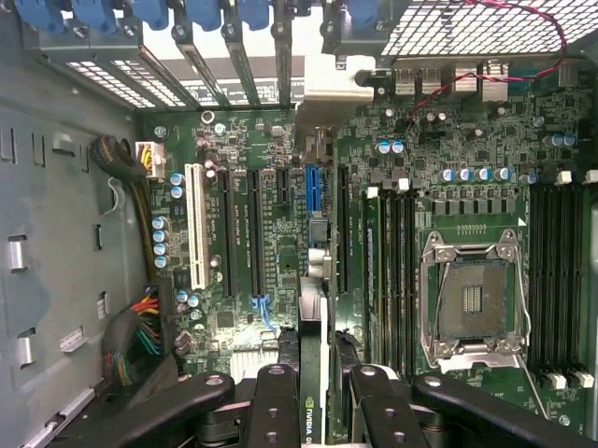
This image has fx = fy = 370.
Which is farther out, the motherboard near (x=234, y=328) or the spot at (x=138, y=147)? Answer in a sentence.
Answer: The motherboard near (x=234, y=328) is further.
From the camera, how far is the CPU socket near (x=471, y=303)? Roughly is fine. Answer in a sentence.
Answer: It's roughly 271 millimeters from the lens.
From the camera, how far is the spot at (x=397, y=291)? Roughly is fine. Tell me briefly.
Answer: 268 millimeters.
